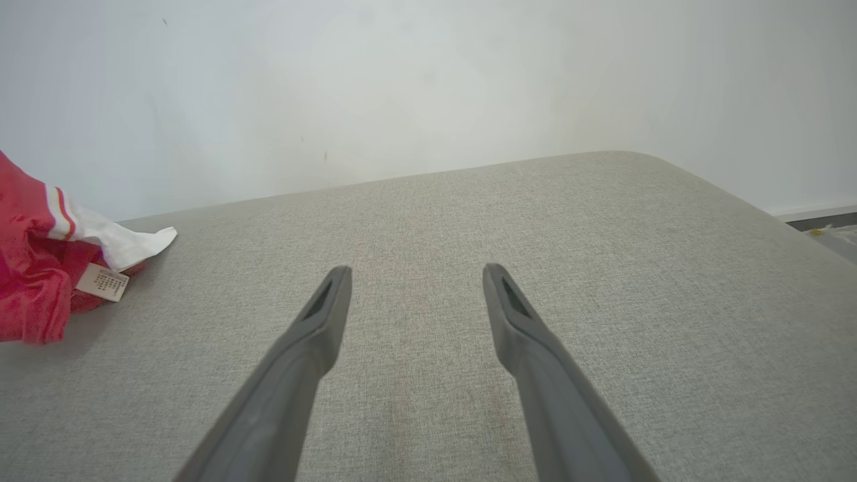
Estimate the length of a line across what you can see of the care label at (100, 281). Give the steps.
Physical size ≈ 3.4 cm
Edges: (82, 275), (124, 291)
Apparent size = √((124 − 82)² + (291 − 275)²) = 45 px
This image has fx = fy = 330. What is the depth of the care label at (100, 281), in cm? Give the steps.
Distance = focal length × physical size ÷ apparent size = 330 × 3.4 ÷ 45 = 24.9 cm
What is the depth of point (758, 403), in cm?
15.7
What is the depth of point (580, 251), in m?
0.261
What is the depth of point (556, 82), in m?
0.577
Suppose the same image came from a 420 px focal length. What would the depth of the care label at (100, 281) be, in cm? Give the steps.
Distance = focal length × physical size ÷ apparent size = 420 × 3.4 ÷ 45 = 31.7 cm
